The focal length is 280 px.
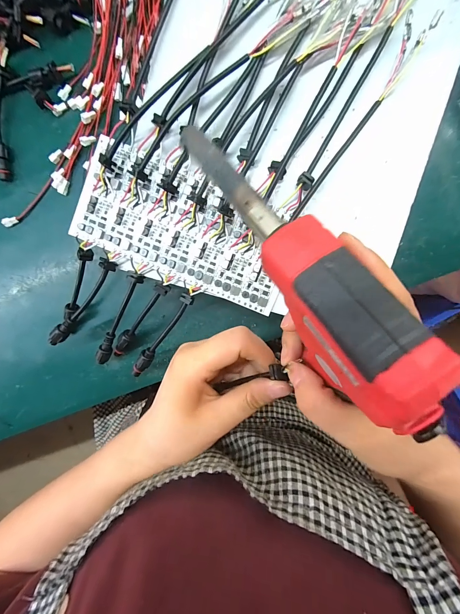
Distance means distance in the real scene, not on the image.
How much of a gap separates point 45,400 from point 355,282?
315 millimetres

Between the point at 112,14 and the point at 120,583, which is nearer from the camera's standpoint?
the point at 120,583

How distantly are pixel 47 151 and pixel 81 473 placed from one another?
0.930ft

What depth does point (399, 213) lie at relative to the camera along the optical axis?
0.702 feet

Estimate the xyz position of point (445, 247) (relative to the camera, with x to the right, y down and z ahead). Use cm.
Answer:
(18.8, -5.2, 24.5)

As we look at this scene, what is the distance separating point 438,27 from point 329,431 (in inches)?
11.25

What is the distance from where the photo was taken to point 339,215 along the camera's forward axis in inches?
8.63

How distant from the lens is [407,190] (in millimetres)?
212

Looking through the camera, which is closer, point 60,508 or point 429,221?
point 60,508

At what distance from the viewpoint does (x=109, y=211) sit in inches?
8.96

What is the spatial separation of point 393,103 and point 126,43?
0.738ft

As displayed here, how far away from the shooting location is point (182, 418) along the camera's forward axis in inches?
6.96

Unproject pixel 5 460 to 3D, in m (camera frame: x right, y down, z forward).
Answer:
(-0.987, 0.674, 1.236)

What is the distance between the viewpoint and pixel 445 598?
130mm

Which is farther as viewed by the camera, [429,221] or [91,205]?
[429,221]

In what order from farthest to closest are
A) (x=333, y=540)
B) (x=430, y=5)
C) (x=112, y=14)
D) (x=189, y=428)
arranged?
(x=112, y=14) > (x=430, y=5) > (x=189, y=428) > (x=333, y=540)

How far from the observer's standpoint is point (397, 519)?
16.7 cm

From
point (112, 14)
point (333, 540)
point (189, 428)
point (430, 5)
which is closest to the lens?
point (333, 540)

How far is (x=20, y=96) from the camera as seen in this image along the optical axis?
258mm

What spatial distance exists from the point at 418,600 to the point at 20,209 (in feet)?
1.282

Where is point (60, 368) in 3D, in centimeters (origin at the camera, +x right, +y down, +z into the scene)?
(-17.2, 6.2, 28.5)

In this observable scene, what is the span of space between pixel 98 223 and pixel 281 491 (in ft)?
0.757

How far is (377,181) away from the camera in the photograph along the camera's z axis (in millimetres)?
214
